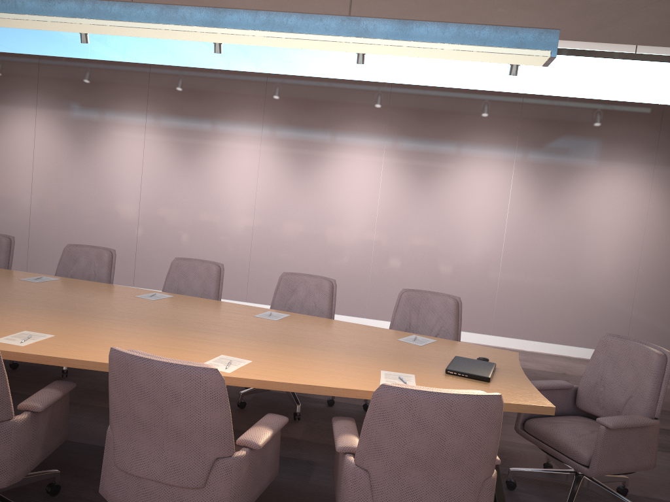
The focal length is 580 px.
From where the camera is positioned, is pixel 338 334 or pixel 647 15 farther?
pixel 647 15

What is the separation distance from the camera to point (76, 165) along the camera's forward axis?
7.71m

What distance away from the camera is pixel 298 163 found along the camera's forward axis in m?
7.27

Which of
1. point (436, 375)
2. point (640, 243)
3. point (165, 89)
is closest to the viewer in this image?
point (436, 375)

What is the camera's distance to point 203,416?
2079mm

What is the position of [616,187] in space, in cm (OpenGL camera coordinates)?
(327, 73, -675)

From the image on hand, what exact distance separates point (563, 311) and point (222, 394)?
579cm

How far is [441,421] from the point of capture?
2.06 meters

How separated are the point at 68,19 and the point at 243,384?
2.28 meters

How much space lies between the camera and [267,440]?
230 cm

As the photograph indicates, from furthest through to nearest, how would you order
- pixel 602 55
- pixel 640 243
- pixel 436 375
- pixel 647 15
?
pixel 640 243 > pixel 602 55 > pixel 647 15 > pixel 436 375

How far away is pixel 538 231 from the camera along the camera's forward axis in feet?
22.7

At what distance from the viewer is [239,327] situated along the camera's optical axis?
3.49 metres

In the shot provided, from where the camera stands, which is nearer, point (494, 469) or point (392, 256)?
point (494, 469)

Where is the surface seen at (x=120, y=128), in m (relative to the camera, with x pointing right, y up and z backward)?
(-2.81, 1.60, -7.57)

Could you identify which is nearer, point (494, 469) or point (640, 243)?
point (494, 469)

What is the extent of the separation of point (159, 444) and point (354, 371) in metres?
1.04

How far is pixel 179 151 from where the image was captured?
748 centimetres

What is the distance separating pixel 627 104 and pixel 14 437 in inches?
269

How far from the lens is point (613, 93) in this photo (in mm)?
6987

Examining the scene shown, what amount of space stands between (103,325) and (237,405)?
1392 millimetres

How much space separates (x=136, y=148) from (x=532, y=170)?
5.00 meters

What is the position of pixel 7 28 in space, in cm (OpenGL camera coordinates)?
(-454, 309, -805)
